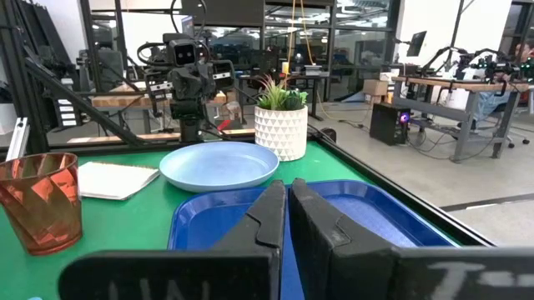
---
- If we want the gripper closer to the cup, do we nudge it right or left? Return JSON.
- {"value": "left"}
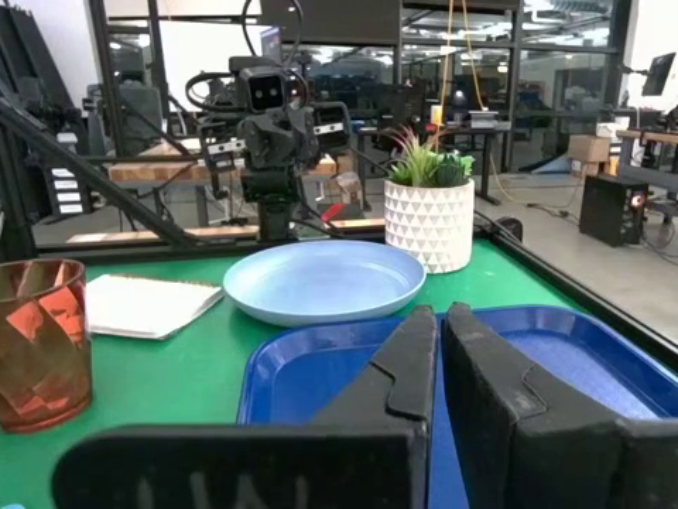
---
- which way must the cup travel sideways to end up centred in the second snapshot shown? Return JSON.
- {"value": "right"}
